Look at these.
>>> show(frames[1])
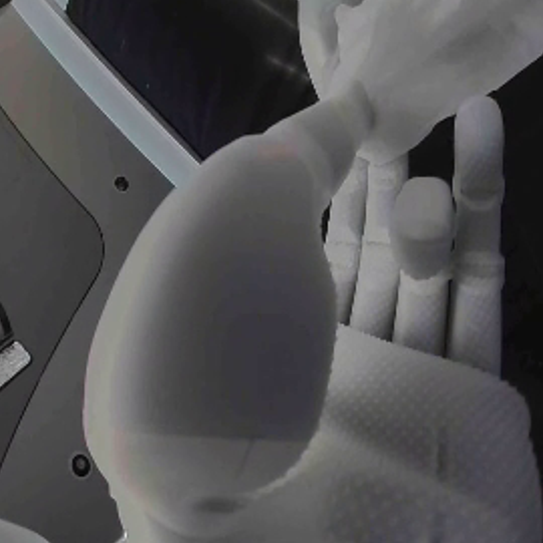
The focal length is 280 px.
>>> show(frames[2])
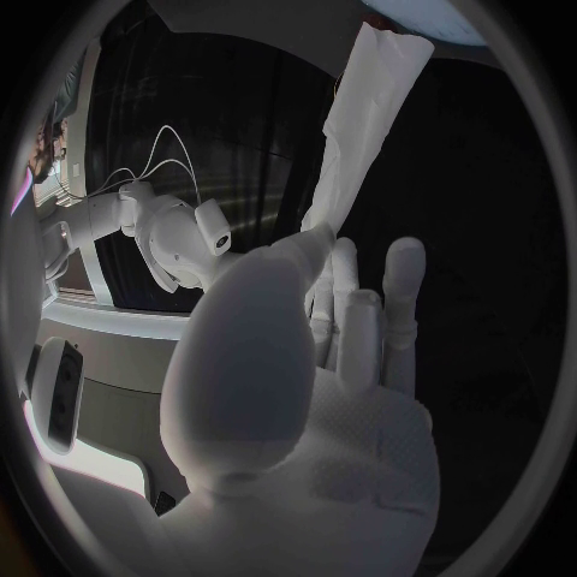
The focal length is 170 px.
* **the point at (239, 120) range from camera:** 0.736 metres
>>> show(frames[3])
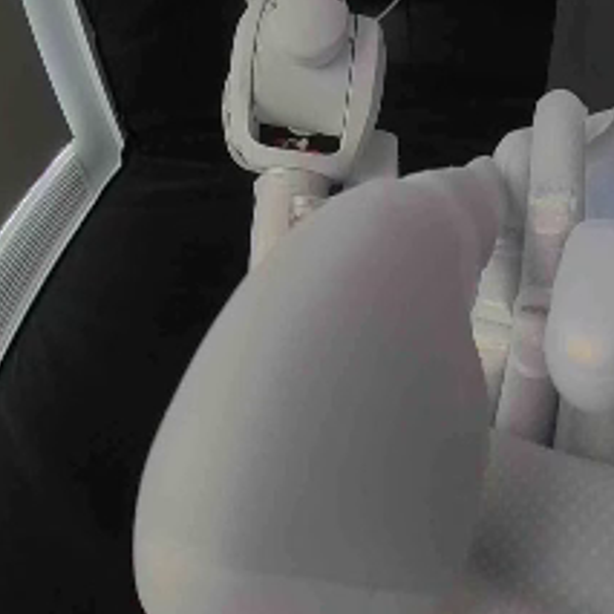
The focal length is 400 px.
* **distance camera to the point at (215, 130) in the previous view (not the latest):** 0.727 metres
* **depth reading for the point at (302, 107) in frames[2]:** 0.762 metres
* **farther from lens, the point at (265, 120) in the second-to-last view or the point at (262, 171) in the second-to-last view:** The point at (262, 171) in the second-to-last view
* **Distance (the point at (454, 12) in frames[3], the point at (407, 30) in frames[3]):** 0.151 metres
